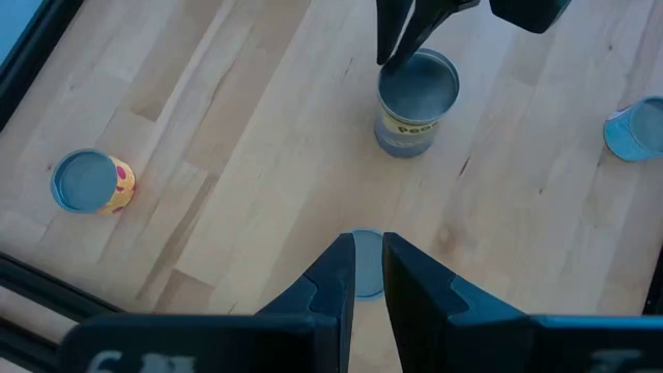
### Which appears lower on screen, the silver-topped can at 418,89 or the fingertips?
the fingertips

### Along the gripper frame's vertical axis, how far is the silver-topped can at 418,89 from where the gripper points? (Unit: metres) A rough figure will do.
up by 0.04

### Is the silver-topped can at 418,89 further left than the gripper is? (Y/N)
N

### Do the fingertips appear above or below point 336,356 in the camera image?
above

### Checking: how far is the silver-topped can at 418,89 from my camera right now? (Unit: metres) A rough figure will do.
0.28

